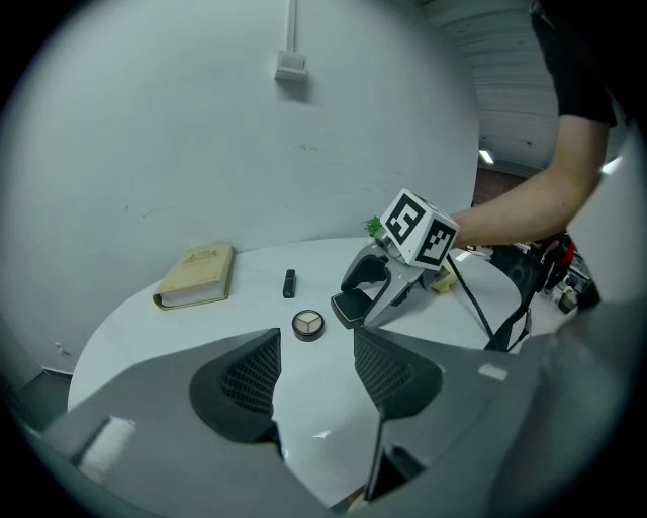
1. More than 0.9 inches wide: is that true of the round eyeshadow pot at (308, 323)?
yes
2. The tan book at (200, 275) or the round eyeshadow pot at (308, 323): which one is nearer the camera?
the round eyeshadow pot
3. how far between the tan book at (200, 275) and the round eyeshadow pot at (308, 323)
~245 millimeters
